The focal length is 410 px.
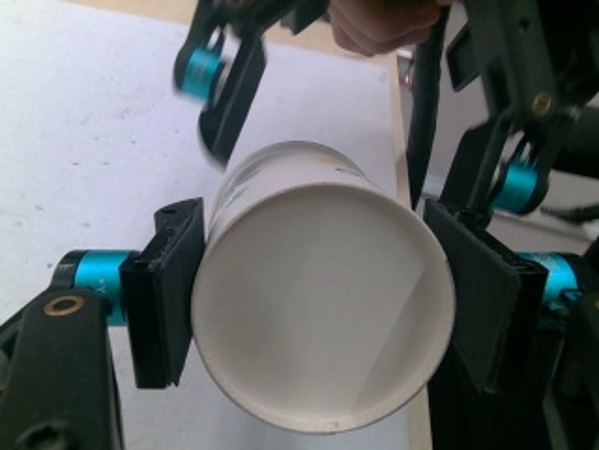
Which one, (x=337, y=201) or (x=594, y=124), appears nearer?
(x=337, y=201)

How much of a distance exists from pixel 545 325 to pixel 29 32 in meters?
0.453

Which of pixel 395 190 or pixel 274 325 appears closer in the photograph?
pixel 274 325

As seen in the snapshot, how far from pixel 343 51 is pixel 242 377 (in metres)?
0.417

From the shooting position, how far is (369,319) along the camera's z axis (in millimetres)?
86

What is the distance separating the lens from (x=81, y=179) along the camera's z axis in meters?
0.256

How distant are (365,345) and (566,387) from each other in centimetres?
3.5

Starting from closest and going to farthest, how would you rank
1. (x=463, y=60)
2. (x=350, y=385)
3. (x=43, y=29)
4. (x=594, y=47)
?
(x=350, y=385)
(x=594, y=47)
(x=463, y=60)
(x=43, y=29)

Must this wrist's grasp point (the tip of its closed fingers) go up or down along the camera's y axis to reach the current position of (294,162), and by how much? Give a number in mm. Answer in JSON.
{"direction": "up", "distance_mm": 22}

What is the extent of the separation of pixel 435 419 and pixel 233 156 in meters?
0.207

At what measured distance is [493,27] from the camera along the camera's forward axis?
0.122m

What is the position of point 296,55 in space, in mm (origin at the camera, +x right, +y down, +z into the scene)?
(-3, -173, 413)

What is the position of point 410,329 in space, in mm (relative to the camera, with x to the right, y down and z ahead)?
(23, 22, 87)

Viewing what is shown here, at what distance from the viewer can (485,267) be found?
0.082 meters

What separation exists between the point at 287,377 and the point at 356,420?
17mm

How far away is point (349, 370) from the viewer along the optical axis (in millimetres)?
87

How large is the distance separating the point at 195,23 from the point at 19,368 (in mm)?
108

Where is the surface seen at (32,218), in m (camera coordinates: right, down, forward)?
(-0.159, -0.004, 0.231)

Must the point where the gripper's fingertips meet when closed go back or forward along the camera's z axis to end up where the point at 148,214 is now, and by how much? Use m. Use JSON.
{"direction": "forward", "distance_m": 0.134}

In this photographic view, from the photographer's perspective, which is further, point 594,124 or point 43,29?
point 43,29

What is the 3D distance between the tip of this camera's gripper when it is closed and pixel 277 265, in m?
0.032

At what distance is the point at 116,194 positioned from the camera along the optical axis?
25.4cm

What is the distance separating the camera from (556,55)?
0.124m

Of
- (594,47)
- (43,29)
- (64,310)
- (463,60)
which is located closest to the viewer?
(64,310)

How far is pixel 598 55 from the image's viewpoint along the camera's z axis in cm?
11.7

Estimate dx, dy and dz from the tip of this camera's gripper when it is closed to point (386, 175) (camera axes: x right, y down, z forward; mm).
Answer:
(62, -44, 200)

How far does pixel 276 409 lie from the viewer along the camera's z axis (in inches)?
3.40
